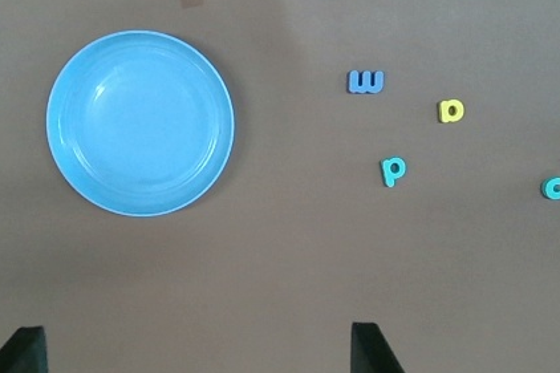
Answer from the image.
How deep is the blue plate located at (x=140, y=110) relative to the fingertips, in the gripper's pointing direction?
Approximately 15.8 inches.
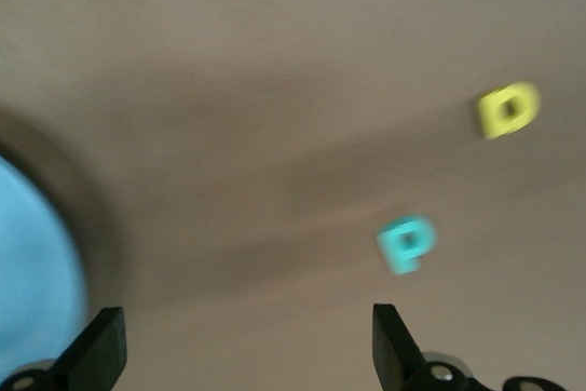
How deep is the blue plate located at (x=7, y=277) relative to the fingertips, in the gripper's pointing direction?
Approximately 3.1 inches.
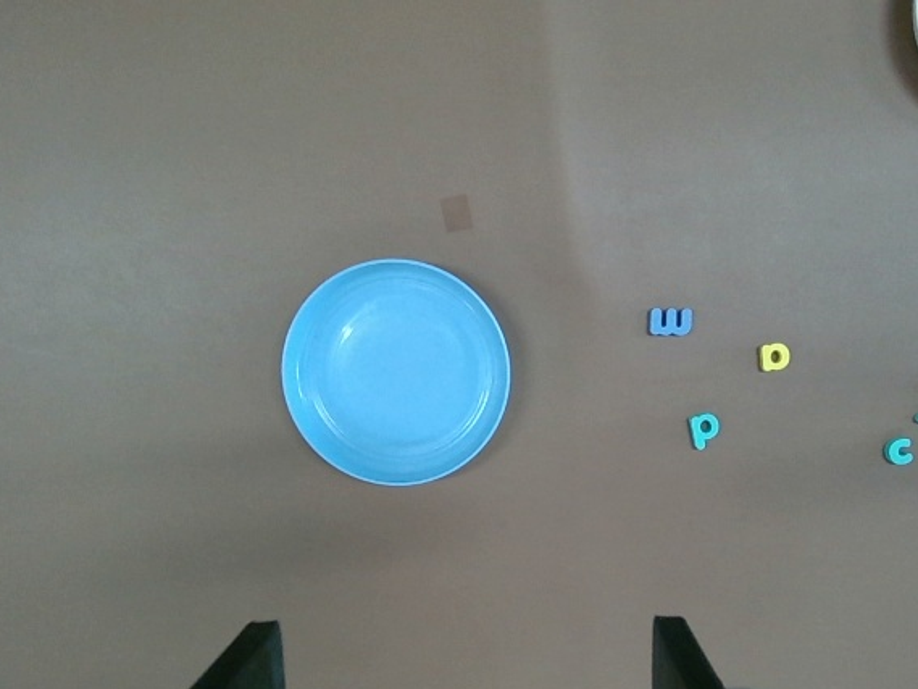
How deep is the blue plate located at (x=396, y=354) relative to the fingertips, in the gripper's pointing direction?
Approximately 15.8 inches.
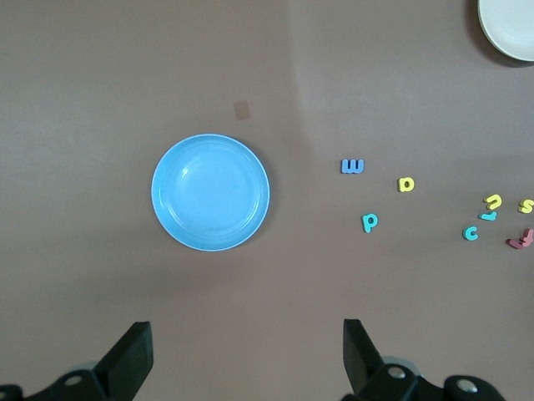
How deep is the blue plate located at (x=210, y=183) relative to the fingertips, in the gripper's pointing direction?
Approximately 15.8 inches.
